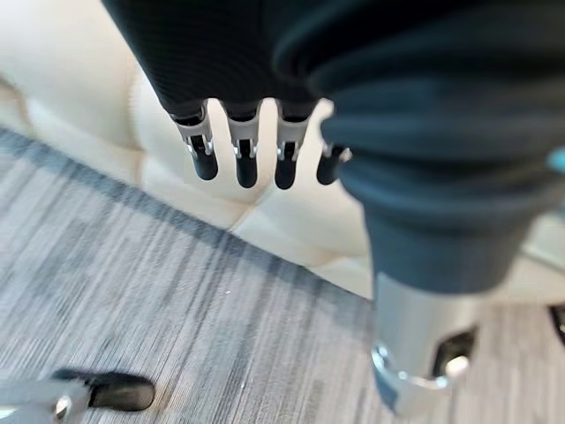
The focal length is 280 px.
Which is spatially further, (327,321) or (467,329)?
(327,321)

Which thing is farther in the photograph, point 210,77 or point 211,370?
point 211,370

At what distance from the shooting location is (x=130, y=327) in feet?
1.783

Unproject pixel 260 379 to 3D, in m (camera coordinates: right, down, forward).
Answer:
(-0.058, 0.326, 0.598)

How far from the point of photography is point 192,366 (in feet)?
1.844

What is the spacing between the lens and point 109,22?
238 millimetres

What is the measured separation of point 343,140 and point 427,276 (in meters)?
0.039

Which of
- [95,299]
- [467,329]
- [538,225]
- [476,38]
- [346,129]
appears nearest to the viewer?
[476,38]

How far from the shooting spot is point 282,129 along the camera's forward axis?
136 mm

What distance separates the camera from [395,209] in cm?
6.0

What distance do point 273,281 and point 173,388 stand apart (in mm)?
287

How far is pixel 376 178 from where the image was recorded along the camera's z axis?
0.061m

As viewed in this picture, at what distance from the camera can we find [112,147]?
0.427 metres

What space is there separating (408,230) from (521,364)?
115.3 cm

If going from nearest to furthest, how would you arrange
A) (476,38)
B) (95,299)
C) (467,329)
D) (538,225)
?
1. (476,38)
2. (467,329)
3. (538,225)
4. (95,299)

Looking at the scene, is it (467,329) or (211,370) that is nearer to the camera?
(467,329)

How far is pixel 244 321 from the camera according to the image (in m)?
0.613

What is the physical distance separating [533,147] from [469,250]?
0.024m

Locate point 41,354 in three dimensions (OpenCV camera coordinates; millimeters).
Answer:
(-432, 223, 486)

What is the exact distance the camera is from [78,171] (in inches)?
22.92

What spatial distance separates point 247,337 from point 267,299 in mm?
90

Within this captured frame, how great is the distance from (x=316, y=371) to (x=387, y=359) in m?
0.612

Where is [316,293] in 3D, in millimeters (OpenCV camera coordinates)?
(70, 162, 680)
